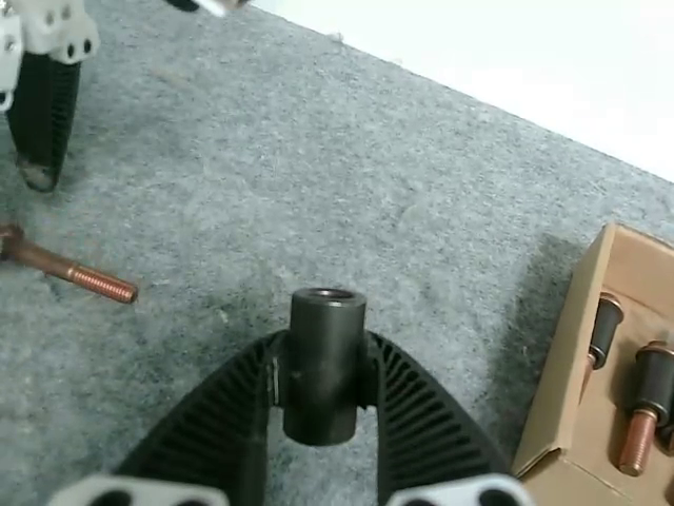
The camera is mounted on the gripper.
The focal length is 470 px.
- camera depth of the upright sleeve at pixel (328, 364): 11.9 cm
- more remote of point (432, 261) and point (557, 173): Point (557, 173)
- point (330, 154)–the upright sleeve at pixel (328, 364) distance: 22.3 cm
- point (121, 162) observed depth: 27.4 cm
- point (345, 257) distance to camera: 25.7 cm
